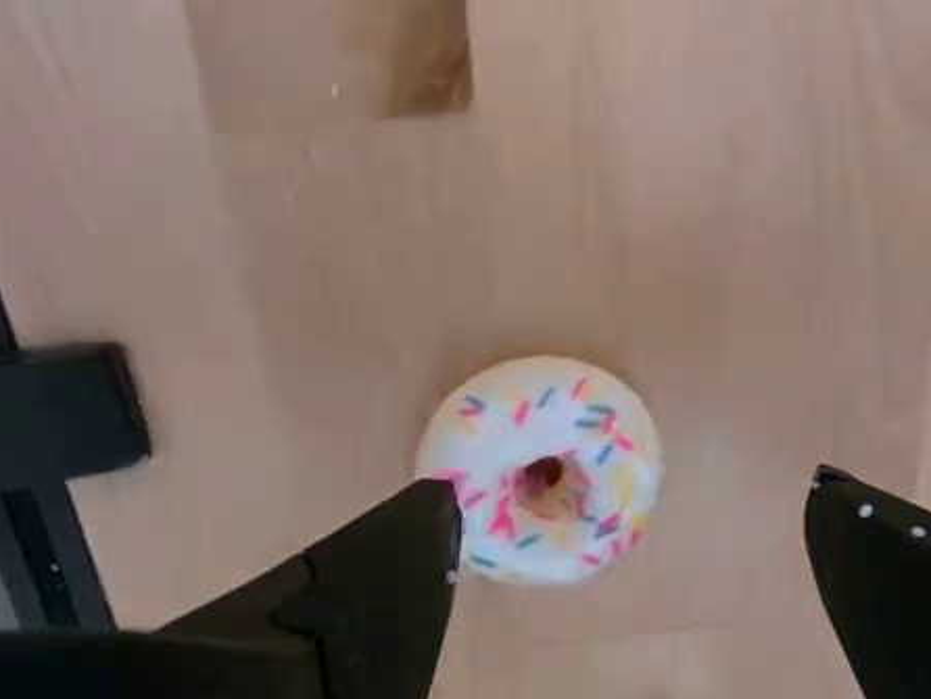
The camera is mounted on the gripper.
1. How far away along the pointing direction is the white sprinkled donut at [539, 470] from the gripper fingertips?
2.0 cm
